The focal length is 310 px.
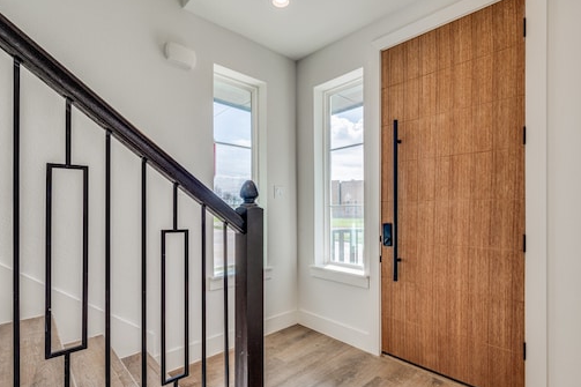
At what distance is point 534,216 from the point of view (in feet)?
5.51

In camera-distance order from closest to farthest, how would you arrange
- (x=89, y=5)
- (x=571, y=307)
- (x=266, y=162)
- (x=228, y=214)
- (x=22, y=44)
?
(x=22, y=44) → (x=228, y=214) → (x=571, y=307) → (x=89, y=5) → (x=266, y=162)

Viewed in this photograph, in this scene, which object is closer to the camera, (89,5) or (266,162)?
(89,5)

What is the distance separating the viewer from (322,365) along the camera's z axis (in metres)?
2.18

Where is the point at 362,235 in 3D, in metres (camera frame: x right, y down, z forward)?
(0.59, 0.35, 2.60)

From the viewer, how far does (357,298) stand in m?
2.49

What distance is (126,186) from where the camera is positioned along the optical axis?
197cm

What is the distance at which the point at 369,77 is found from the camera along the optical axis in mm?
2464

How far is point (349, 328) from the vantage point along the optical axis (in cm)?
252

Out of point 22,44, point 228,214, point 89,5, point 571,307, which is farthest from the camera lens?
point 89,5

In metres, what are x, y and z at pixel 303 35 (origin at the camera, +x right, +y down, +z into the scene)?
(0.10, -1.27, 2.64)

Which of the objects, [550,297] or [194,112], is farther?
[194,112]

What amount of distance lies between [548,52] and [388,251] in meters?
1.44

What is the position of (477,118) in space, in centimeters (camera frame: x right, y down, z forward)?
(111, -44, 191)

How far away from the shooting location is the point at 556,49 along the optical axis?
167 centimetres

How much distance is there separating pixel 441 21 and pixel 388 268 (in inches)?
66.0

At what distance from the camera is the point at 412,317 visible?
85.2 inches

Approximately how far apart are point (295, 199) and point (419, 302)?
141cm

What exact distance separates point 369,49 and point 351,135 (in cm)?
66

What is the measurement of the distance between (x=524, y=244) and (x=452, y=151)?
67 cm

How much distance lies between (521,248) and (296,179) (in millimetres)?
1832

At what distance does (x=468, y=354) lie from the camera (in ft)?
6.22

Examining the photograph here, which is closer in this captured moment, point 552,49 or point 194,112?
point 552,49
